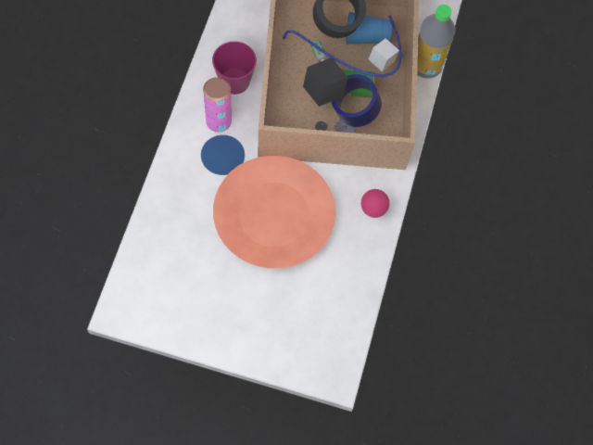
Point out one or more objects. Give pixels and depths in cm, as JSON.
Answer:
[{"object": "plate", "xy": [274, 211], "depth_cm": 186.6}, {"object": "block", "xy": [384, 55], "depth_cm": 188.8}]

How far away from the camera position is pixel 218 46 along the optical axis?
2.009 meters

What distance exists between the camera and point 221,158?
1.905m

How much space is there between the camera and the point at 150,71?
291.7cm

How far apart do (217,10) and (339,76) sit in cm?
37.5

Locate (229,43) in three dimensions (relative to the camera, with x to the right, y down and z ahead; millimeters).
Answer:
(-136, -362, 1918)

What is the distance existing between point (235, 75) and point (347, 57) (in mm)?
241

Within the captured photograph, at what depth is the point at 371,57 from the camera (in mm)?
1916

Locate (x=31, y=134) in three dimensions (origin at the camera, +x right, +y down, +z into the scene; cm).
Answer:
(-78.4, -25.9, 281.6)

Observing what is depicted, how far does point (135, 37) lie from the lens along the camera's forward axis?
9.714 feet

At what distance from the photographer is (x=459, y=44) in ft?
9.864

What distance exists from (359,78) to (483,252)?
3.360 ft

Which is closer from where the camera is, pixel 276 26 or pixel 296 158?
pixel 296 158

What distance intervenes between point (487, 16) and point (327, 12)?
1.160 meters

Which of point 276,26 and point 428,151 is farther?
point 428,151

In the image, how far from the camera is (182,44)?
2960 mm

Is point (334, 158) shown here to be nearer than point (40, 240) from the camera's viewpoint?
Yes

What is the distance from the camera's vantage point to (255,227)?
6.074ft
